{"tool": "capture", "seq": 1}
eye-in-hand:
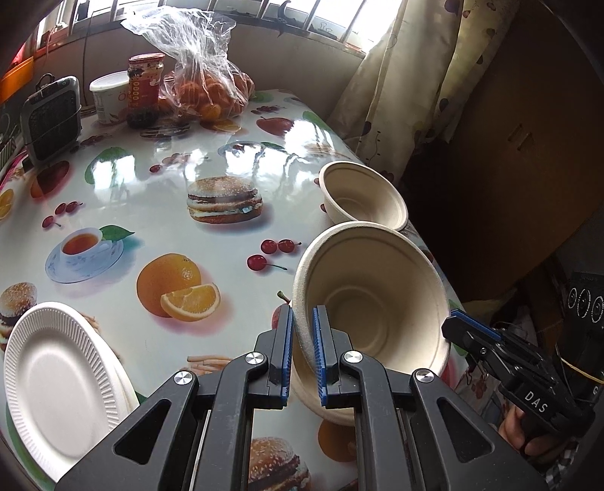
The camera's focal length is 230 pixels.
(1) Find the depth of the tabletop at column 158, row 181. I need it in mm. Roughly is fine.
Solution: roughly 249 mm
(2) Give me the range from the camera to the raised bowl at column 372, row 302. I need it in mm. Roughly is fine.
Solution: roughly 189 mm
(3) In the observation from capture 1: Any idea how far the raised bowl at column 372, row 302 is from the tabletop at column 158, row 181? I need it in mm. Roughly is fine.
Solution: roughly 285 mm
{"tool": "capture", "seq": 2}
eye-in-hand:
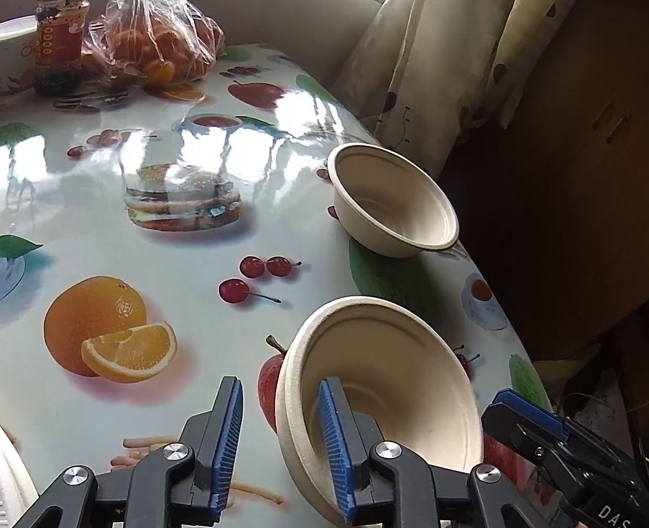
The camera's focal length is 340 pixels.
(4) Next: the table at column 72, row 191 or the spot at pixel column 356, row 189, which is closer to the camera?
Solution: the table at column 72, row 191
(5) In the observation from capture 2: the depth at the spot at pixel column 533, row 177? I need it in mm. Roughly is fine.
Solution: roughly 810 mm
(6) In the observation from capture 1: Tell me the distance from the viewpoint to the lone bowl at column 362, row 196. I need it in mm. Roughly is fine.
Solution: roughly 338 mm
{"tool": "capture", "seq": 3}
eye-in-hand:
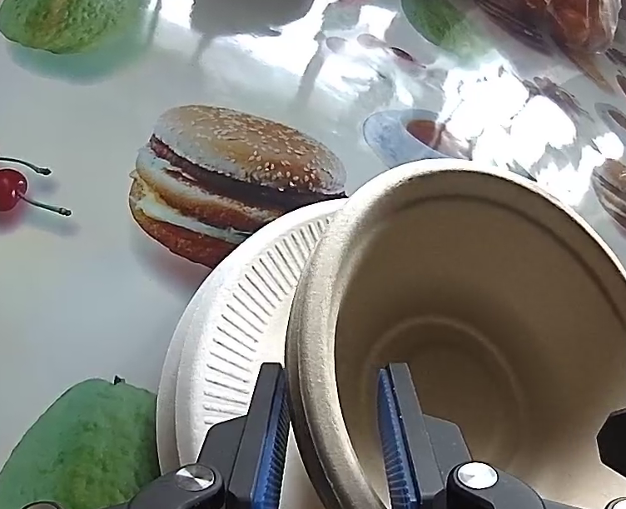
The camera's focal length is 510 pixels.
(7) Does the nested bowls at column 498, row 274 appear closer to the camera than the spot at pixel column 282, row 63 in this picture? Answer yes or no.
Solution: yes
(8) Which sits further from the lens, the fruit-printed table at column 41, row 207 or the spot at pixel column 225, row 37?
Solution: the spot at pixel column 225, row 37
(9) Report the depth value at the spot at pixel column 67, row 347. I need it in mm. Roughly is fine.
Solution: roughly 153 mm
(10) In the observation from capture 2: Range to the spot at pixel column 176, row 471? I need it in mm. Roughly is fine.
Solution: roughly 63 mm
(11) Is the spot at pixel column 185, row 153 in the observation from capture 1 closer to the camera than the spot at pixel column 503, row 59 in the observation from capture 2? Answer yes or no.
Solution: yes
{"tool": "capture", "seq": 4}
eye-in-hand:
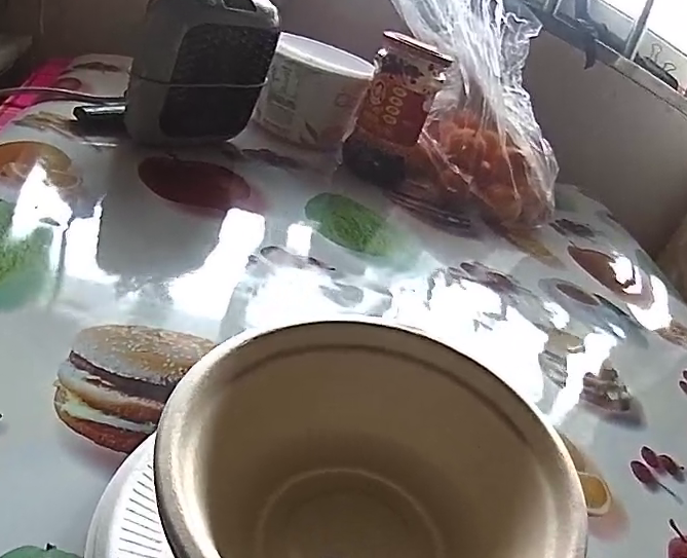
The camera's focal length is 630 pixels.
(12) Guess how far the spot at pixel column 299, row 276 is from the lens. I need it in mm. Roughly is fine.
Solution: roughly 393 mm
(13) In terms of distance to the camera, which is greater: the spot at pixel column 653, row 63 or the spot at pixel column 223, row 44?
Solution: the spot at pixel column 653, row 63
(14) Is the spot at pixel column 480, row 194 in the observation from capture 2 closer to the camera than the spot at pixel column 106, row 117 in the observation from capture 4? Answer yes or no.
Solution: no
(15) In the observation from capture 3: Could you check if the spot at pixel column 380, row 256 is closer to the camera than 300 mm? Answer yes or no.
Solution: yes
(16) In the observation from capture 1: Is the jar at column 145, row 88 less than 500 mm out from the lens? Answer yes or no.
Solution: yes
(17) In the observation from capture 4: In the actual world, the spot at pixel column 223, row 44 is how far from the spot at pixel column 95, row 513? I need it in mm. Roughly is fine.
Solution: roughly 361 mm
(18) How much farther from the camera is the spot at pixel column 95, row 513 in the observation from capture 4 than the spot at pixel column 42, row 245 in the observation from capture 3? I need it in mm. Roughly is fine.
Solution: 41 mm
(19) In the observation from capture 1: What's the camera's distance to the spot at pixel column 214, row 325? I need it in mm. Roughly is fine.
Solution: roughly 186 mm
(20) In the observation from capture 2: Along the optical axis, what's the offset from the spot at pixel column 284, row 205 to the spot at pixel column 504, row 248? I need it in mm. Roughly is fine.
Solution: roughly 616 mm
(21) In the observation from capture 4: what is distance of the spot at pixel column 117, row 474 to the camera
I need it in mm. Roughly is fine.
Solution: roughly 208 mm
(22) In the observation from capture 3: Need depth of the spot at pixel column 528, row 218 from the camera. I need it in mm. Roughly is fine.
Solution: roughly 158 mm
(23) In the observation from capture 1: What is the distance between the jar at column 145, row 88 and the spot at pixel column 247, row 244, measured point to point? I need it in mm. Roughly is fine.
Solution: roughly 327 mm
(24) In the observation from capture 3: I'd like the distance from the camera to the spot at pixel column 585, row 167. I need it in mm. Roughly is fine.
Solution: roughly 346 mm
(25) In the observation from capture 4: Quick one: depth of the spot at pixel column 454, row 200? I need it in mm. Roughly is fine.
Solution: roughly 617 mm
